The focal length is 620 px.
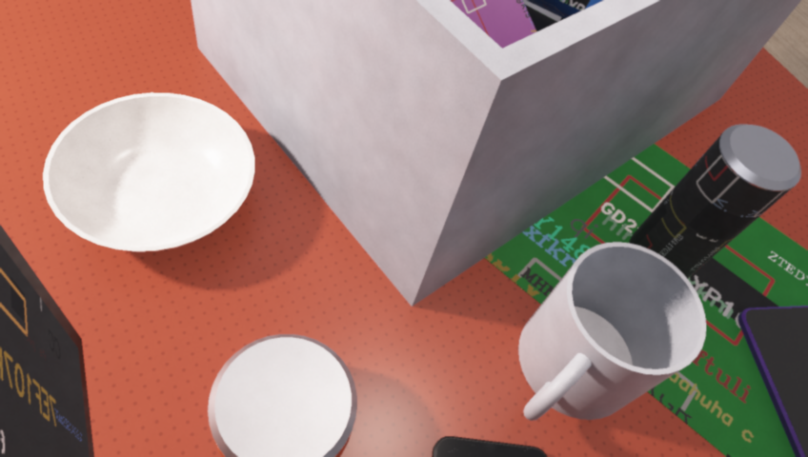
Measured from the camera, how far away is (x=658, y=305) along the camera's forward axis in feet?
1.328

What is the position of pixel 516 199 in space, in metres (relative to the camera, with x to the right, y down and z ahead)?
(0.074, -0.019, 0.410)

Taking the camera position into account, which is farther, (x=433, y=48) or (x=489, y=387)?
(x=489, y=387)

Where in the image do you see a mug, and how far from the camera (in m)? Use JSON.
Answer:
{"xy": [621, 320], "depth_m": 0.442}

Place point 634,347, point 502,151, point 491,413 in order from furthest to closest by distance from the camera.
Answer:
point 634,347
point 491,413
point 502,151

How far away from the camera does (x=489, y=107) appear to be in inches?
10.72

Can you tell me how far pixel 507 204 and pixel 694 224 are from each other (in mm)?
132

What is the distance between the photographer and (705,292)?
0.487 m

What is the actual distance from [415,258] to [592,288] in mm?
129

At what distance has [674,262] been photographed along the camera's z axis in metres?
0.455

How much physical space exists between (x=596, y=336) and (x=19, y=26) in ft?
1.739

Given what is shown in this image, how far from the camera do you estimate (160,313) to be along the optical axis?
40.9cm

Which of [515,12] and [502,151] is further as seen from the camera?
[515,12]

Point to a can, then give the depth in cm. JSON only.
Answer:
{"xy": [283, 400], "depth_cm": 35.7}

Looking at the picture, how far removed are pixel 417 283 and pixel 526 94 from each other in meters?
0.168

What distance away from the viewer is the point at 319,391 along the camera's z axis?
36.3cm

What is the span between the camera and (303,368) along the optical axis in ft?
1.209

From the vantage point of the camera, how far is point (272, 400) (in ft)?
1.168

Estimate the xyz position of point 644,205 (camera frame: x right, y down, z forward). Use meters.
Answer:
(0.204, -0.020, 0.526)
